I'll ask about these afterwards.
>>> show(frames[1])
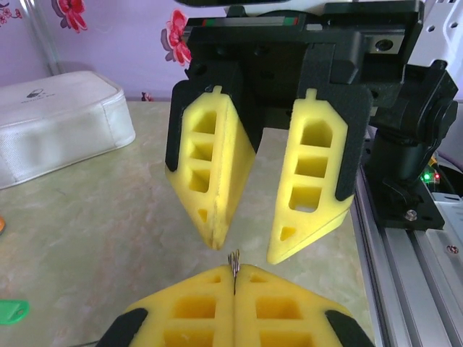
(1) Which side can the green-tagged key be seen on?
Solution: left
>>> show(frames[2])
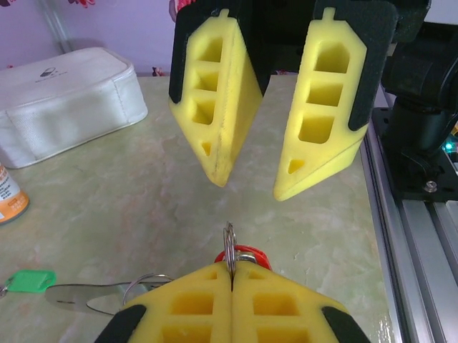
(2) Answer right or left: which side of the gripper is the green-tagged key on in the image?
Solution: left
